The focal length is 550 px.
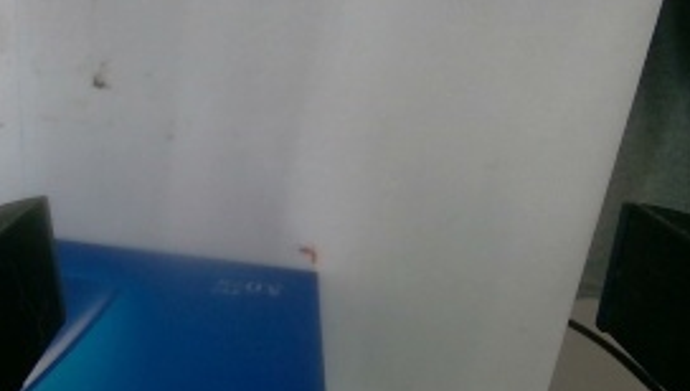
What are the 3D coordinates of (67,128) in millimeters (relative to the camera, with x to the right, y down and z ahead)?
(-138, -33, 258)

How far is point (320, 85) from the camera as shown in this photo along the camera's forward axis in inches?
10.39

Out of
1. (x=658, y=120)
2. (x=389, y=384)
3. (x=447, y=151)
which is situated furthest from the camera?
(x=658, y=120)

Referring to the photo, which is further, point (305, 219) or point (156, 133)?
point (305, 219)

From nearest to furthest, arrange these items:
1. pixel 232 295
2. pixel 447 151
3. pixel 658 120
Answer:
pixel 232 295
pixel 447 151
pixel 658 120

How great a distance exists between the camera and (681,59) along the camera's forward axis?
381mm

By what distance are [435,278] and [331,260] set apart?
5.6cm

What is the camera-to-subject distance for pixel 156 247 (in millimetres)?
281

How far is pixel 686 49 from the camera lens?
0.378 m

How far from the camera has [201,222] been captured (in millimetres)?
279

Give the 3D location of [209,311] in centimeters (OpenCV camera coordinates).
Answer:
(-5.9, 5.0, 23.3)

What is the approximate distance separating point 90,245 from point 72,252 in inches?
0.45

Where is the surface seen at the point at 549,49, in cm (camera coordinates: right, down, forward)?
(9.3, -6.8, 26.9)

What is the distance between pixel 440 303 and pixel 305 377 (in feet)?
0.397

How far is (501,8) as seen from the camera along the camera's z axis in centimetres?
26.1

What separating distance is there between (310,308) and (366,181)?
0.070 meters

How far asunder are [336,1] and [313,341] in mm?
151

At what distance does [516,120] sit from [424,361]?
140mm

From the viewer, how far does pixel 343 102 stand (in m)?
0.268

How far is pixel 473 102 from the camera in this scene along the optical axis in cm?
27.3

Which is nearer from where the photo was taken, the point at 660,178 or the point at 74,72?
the point at 74,72

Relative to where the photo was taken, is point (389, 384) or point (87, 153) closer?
point (87, 153)

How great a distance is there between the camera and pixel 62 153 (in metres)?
0.261
